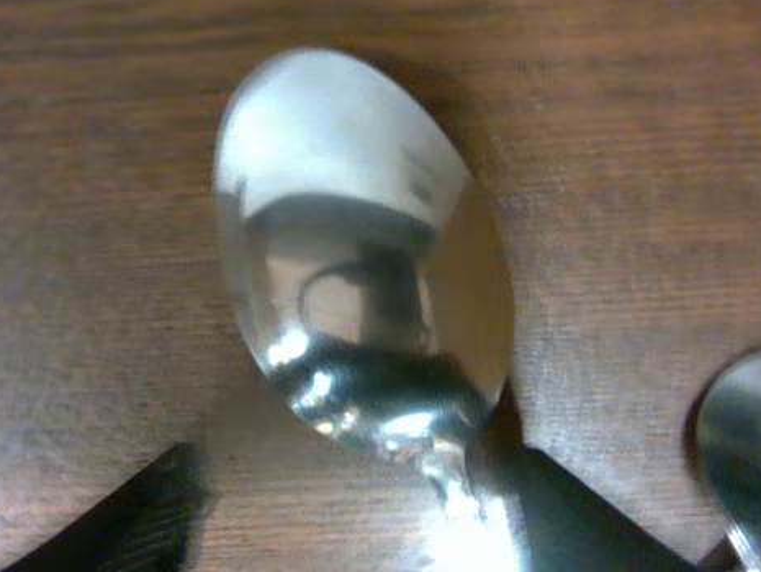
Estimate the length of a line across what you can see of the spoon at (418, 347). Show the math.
True size ≈ 4.0 cm
Endpoints: (298, 414), (511, 296)
Apparent size = √((511 - 298)² + (414 - 296)²) = 244 px
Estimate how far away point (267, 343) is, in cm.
8.2
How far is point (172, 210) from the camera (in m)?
0.088
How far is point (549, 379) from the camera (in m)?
0.094
